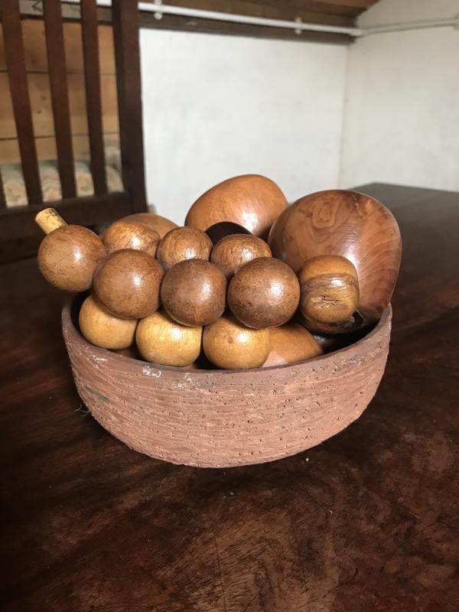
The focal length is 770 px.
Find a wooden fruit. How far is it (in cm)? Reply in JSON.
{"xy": [343, 239], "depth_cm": 57.9}
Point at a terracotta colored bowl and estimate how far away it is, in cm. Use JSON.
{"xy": [227, 402], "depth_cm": 49.9}
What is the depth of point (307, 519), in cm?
50.3
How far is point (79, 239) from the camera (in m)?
0.522
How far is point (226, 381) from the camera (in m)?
0.491
